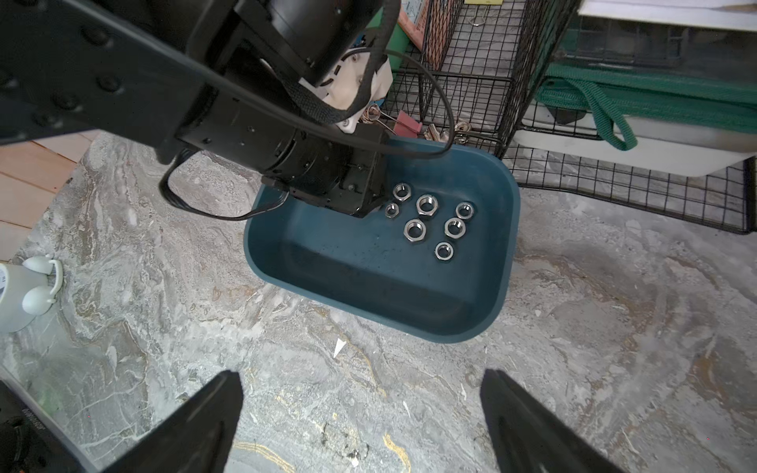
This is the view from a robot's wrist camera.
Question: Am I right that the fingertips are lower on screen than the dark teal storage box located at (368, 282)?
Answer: Yes.

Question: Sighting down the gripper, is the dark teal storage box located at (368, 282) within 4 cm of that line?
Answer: no

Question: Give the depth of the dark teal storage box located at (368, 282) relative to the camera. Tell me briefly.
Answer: 29.2 cm or so.

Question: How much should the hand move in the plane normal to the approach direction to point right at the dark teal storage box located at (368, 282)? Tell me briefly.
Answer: Move 0.3 cm to the right and 8.8 cm down.

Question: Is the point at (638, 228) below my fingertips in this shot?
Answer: No.

